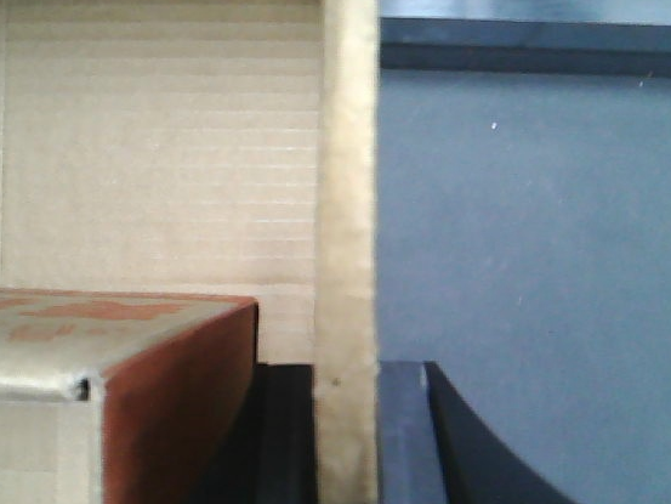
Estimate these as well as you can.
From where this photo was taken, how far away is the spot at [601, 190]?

Depth: 59.8 centimeters.

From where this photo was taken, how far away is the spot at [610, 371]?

Depth: 50.7 centimeters.

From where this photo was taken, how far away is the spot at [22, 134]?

Depth: 26.6 centimeters.

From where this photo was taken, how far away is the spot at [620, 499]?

Depth: 46.5 centimeters.

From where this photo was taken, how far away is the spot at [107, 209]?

Depth: 26.2 centimeters.

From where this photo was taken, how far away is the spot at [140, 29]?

Depth: 26.6 centimeters.

